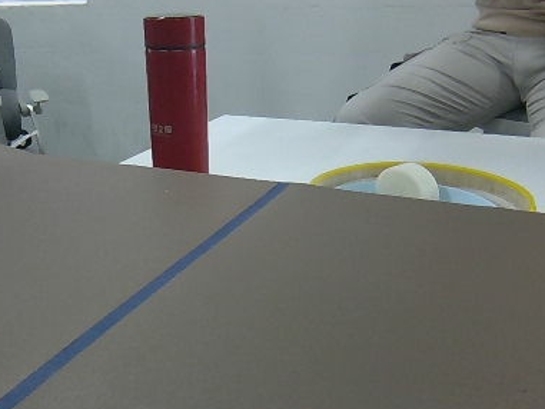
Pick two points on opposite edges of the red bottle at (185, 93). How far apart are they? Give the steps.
Physical span ≈ 6.4 cm
Edge pixels: (147, 95), (207, 93)
Apparent span = √((207 − 147)² + (95 − 93)²) = 60 px
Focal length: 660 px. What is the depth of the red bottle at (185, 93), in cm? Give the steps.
Distance = focal length × physical span ÷ apparent span = 660 × 6.4 ÷ 60 = 70.4 cm
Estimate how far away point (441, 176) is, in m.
0.727
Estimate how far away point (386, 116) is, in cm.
131.6
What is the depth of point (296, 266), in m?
0.420
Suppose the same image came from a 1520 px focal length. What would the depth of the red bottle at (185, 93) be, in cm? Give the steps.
Distance = focal length × physical span ÷ apparent span = 1520 × 6.4 ÷ 60 = 162.1 cm
